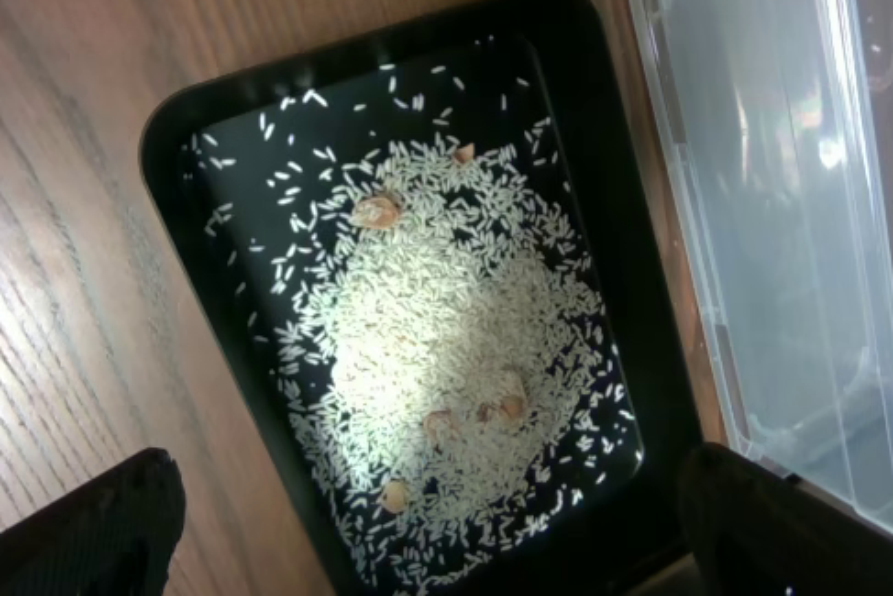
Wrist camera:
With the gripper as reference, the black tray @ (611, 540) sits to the right.
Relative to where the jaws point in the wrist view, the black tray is 8.0 inches down.
